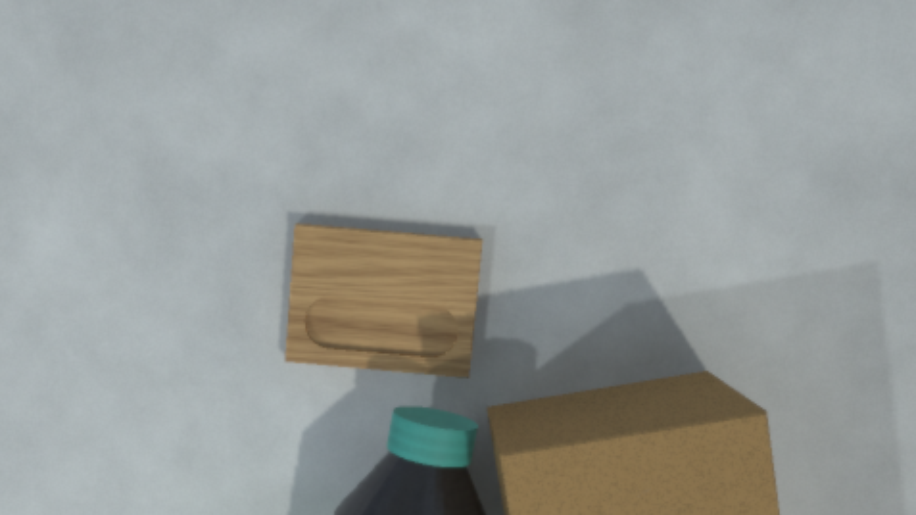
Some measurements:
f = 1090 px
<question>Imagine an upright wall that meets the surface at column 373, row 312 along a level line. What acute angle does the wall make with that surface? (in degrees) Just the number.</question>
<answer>90</answer>
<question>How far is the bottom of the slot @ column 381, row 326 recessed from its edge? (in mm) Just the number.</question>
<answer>3</answer>
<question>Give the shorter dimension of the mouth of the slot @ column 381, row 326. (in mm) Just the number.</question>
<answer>19</answer>
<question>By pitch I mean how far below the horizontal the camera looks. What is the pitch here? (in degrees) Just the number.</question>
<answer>85</answer>
